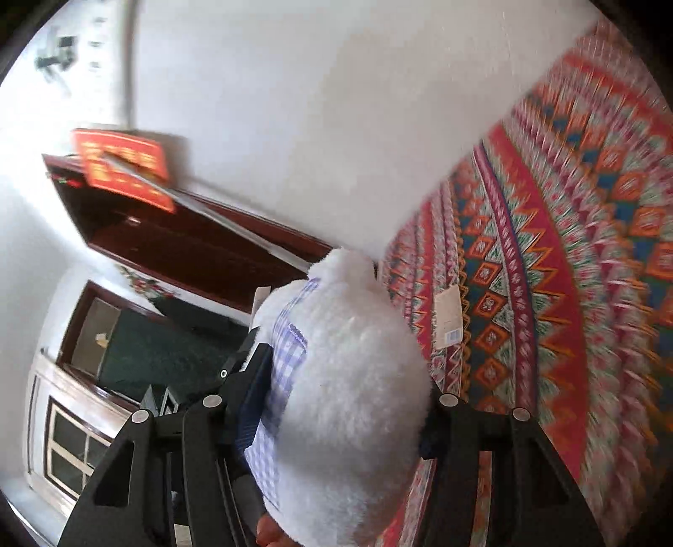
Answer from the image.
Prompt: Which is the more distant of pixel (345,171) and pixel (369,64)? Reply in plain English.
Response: It's pixel (345,171).

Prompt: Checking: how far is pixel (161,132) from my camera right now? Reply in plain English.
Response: Roughly 0.517 m.

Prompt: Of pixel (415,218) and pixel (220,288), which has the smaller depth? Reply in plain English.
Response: Pixel (415,218), by the look of it.

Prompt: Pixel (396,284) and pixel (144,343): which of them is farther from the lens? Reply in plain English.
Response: pixel (144,343)

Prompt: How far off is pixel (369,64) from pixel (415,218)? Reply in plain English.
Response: Around 0.361 m, point to point.

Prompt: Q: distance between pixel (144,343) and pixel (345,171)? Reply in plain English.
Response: That's roughly 2.659 m.

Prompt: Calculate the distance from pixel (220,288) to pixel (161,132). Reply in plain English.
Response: ~1.202 m

